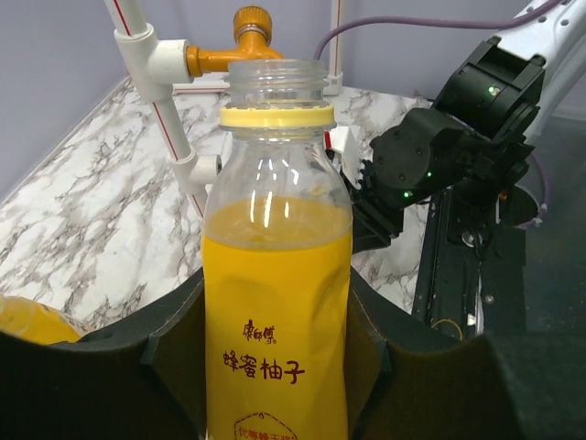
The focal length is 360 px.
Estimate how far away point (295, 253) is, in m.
0.088
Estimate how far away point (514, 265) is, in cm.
52.5
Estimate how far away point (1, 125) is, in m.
0.616
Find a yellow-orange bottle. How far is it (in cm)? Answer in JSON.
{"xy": [275, 302], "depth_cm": 8.9}
